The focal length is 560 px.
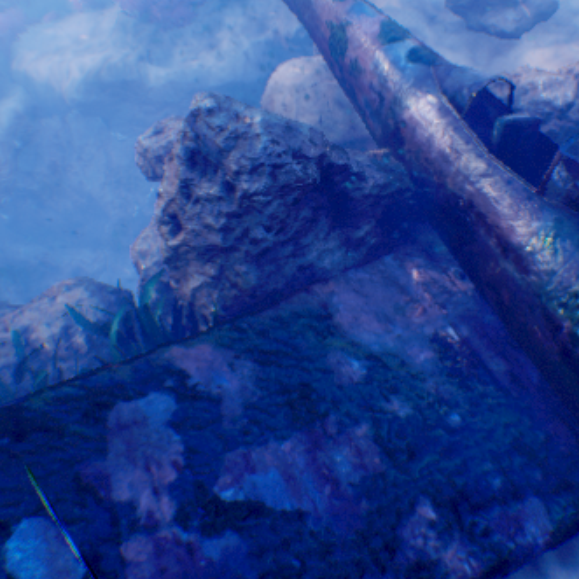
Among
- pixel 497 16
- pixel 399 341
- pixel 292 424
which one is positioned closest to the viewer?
pixel 292 424

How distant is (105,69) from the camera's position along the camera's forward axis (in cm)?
1279

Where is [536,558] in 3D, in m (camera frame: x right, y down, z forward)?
(1.62, 1.71, 3.90)

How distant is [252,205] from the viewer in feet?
16.3

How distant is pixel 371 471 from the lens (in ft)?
13.3

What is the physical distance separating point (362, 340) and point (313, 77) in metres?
4.51

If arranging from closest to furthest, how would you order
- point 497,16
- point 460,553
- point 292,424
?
point 460,553
point 292,424
point 497,16

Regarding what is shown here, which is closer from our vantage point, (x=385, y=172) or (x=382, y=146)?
(x=385, y=172)

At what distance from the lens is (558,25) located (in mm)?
8168

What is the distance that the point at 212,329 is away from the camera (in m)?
4.67

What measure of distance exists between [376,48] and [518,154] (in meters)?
2.07

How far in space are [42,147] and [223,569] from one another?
1243 cm

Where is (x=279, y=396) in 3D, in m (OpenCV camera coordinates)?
(-0.06, 0.74, 4.33)

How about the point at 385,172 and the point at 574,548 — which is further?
the point at 385,172

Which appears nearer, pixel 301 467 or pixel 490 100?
pixel 301 467

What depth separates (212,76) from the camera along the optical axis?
13.0 metres

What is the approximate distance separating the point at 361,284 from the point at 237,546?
8.12 feet

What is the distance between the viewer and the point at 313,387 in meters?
4.46

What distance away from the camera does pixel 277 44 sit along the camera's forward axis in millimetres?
13354

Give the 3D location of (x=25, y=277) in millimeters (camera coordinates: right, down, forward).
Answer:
(-6185, -425, 13941)

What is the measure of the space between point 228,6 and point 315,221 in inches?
449

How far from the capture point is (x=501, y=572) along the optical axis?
12.4 ft

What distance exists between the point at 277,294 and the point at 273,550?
227 centimetres
